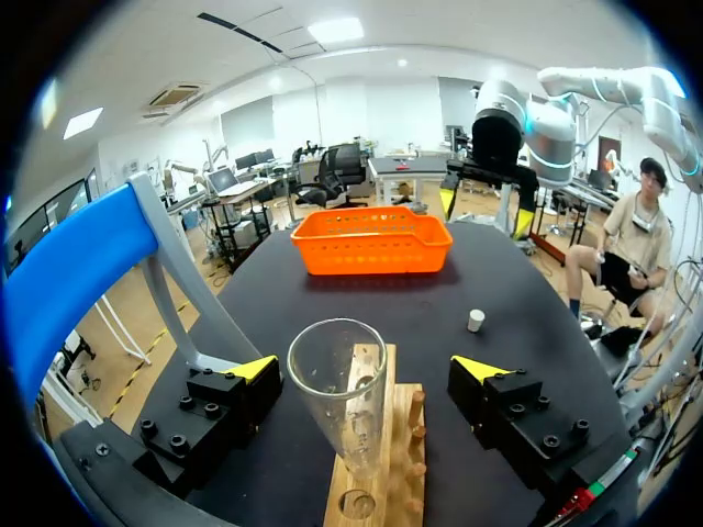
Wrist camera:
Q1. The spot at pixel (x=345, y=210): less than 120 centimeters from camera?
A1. Yes

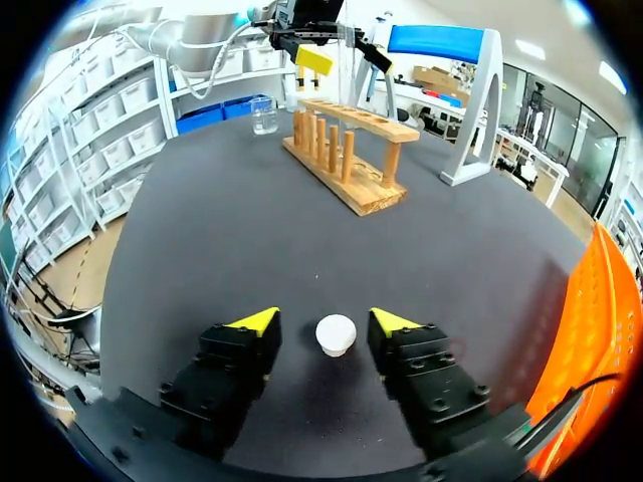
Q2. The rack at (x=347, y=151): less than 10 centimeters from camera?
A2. No

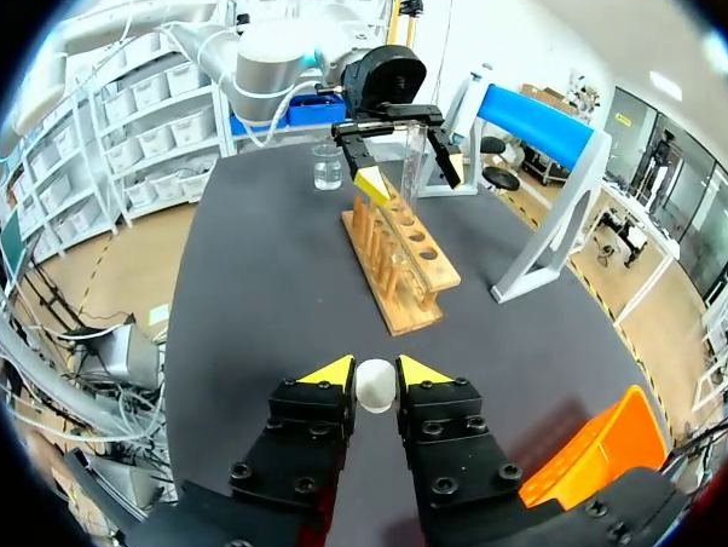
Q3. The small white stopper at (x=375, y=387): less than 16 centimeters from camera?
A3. Yes

